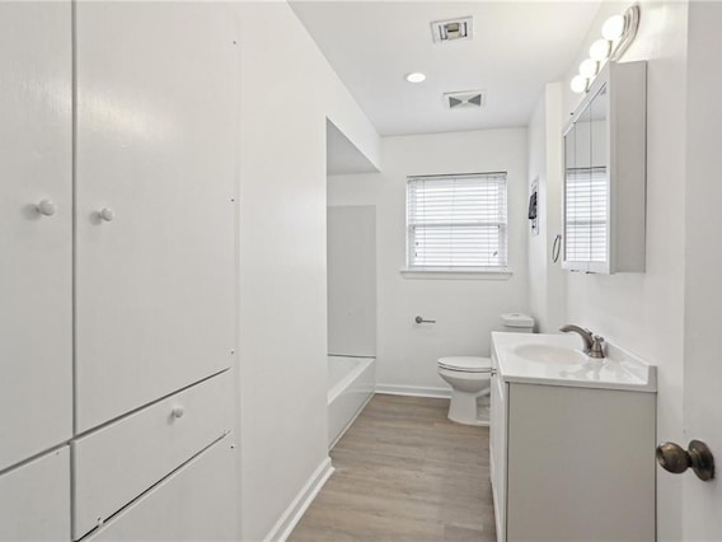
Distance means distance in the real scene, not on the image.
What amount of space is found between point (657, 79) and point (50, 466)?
1990mm

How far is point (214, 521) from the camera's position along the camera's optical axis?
1258 millimetres

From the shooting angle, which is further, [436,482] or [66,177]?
[436,482]

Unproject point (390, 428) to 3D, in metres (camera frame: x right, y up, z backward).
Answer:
(0.23, -1.21, -3.09)

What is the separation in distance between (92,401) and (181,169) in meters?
0.61

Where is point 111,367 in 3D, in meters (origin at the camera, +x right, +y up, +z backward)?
(-0.54, -0.21, -0.88)

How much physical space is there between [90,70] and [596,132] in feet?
5.84

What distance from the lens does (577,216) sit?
1.96m

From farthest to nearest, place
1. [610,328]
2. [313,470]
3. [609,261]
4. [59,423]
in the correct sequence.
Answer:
[313,470] → [610,328] → [609,261] → [59,423]

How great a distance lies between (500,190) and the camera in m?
3.69

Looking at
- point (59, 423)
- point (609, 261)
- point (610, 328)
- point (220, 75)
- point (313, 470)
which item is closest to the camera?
point (59, 423)

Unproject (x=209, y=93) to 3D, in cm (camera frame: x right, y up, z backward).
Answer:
(-46, 53, -122)

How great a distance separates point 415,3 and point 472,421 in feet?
9.18

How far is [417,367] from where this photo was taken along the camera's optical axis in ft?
12.6

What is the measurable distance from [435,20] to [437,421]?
274 centimetres

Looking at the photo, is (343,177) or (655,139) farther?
(343,177)

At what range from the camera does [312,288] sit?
2.16m

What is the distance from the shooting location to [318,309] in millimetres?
2265

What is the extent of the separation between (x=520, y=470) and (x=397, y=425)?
1.78 metres

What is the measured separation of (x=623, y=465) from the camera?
53.4 inches

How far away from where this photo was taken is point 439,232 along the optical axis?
384cm

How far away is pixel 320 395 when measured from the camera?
2315 millimetres

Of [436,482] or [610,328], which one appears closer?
[610,328]
